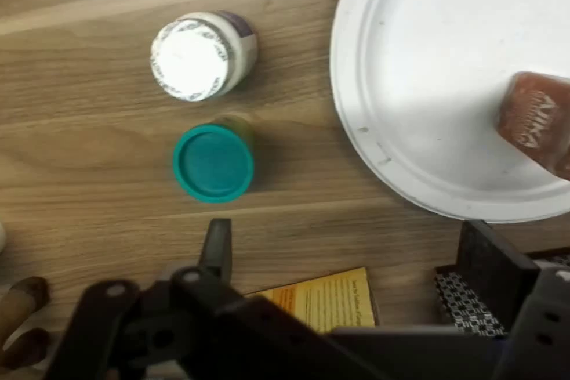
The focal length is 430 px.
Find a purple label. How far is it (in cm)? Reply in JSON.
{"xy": [237, 24], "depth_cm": 24.2}
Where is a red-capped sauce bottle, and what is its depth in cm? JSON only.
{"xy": [567, 121], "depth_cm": 20.1}
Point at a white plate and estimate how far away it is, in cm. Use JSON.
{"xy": [443, 26], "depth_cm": 26.2}
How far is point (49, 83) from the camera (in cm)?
31.1
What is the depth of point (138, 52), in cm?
29.4
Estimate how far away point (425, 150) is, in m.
0.290
